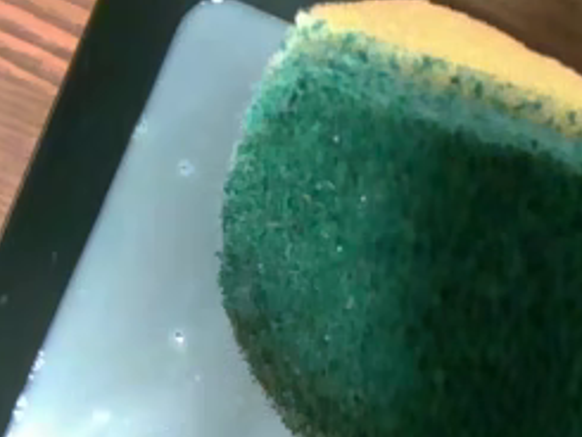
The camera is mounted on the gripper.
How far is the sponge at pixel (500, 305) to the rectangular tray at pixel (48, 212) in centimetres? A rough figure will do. approx. 22 cm
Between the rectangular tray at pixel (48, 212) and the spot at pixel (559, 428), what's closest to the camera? the spot at pixel (559, 428)
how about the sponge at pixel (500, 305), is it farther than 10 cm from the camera no
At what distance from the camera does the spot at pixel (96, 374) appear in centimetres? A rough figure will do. approx. 29 cm
